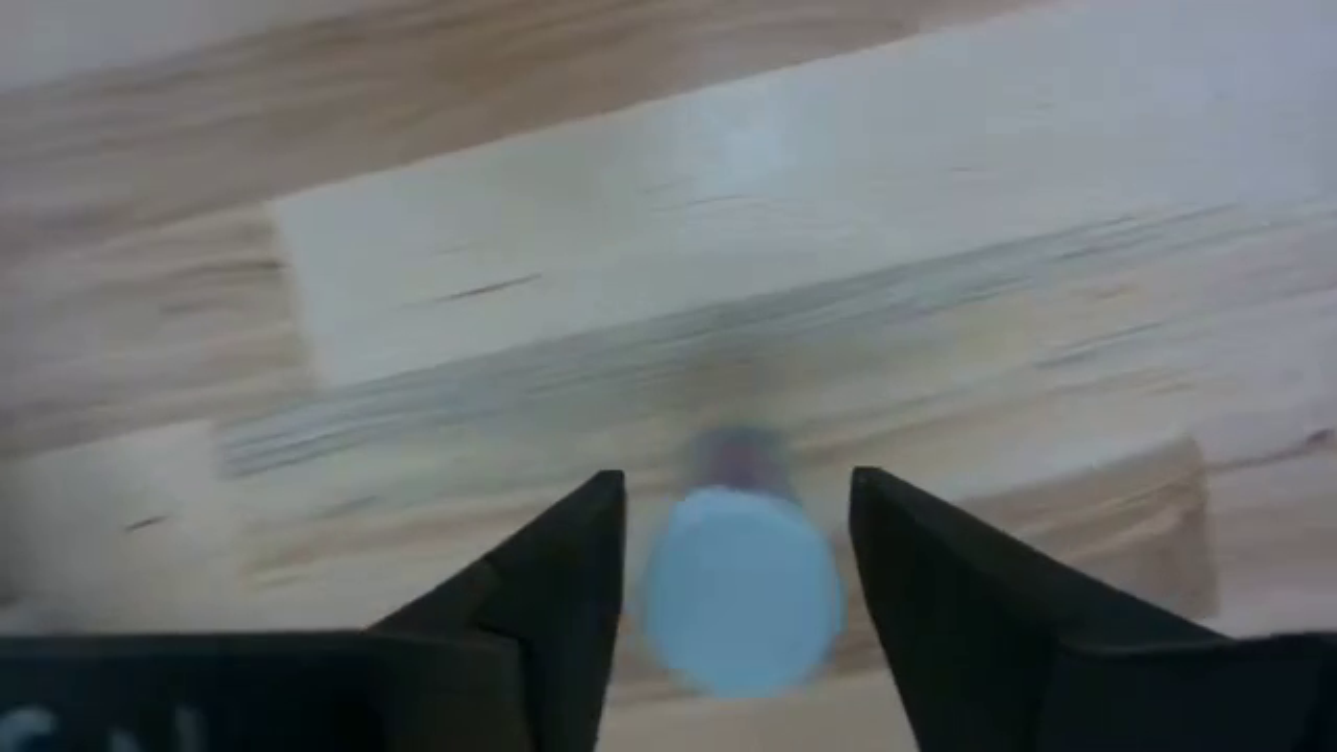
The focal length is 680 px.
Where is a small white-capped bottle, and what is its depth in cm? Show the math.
Position in the image: (736, 592)
Opposite edges: (650, 562), (834, 562)
Apparent size = 834 − 650 = 184 px
Physical size ≈ 2.3 cm
Distance from the camera = focal length × physical size / apparent size = 680 × 2.3 / 184 = 8.5 cm
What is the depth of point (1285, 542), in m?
0.14
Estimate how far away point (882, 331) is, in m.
0.14
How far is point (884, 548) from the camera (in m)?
0.09
